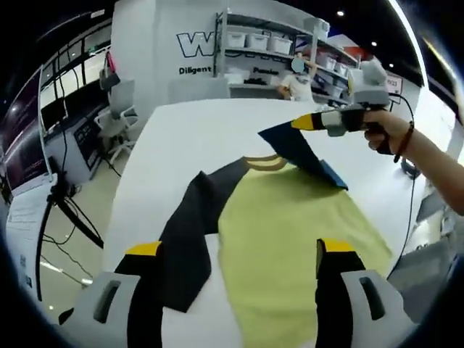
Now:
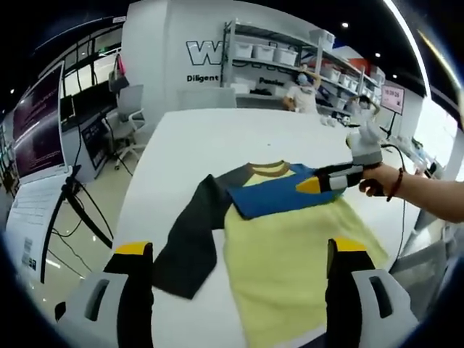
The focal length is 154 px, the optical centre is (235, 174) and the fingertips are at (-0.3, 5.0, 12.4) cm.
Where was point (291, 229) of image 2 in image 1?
[289, 229]
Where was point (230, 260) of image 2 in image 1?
[225, 267]
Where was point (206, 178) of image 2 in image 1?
[198, 176]
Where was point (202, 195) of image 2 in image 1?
[194, 195]
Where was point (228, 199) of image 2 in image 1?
[222, 198]
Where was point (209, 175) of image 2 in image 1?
[201, 172]
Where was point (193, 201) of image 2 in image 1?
[185, 202]
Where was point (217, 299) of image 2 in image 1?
[214, 311]
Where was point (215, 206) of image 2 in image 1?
[208, 207]
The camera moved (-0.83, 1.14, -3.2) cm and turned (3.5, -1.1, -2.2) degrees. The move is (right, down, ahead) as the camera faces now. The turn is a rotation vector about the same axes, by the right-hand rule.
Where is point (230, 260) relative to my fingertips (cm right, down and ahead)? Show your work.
Same point in image 1: (225, 267)
Lens distortion: too large to triangulate
Depth ~ 23.4 cm
Right of the camera ~ -0.9 cm
Down from the camera ~ 14.7 cm
From the fingertips = (right, down, depth) - fingertips = (-0.9, 14.7, 23.4) - (-0.3, 5.0, 12.4) = (-0.6, 9.7, 11.0) cm
If I closed now, would that point be between the fingertips? no
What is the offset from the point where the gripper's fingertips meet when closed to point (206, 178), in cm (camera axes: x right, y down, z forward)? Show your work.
Same point in image 1: (198, 176)
Lens distortion: small
Corrected for the turn = (198, 176) rotated by (-3.5, 1.1, 2.2) degrees = (201, 184)
Disparity in y = 184 - 178 = 6 px, too small to triangulate
Depth ~ 37.3 cm
Right of the camera = (x - centre x) * depth / focal length = (206 - 235) * 37.3 / 154 = -7.0 cm
Down from the camera = (y - centre y) * depth / focal length = (178 - 174) * 37.3 / 154 = 1.0 cm
From the fingertips = (right, down, depth) - fingertips = (-7.0, 1.0, 37.3) - (-0.3, 5.0, 12.4) = (-6.7, -4.0, 24.9) cm
If I closed now, would that point be between the fingertips? no
